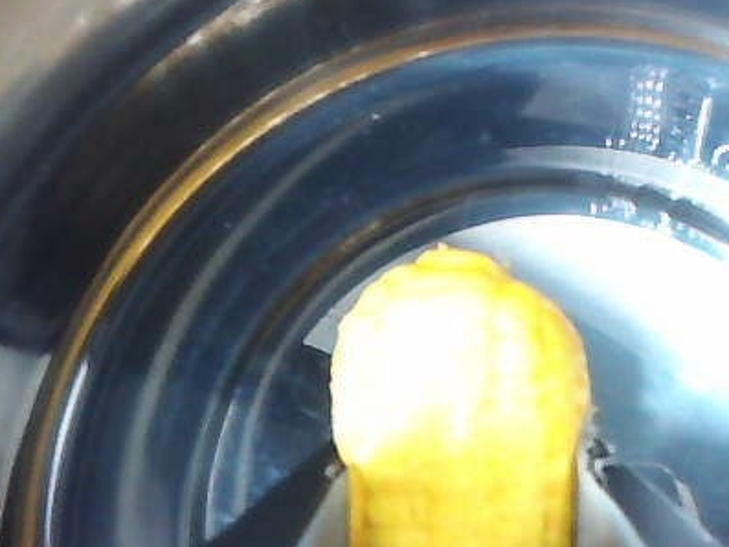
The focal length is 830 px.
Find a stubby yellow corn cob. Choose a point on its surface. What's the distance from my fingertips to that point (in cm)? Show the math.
Where the fingertips would meet: pixel (461, 457), depth ~ 13.4 cm
Stubby yellow corn cob: pixel (461, 397), depth ~ 11.2 cm
Ahead = object depth - fingertip depth = 11.2 - 13.4 = -2.2 cm
Right of the fingertips ~ 0.0 cm
Down from the fingertips ~ -1.2 cm
Total distance = sqrt(ahead**2 + right**2 + down**2) = sqrt((-2.2)**2 + 0.0**2 + (-1.2)**2) = 2.5 cm
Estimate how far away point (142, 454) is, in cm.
15.4
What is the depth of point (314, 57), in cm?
13.4
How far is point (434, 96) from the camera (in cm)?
14.5
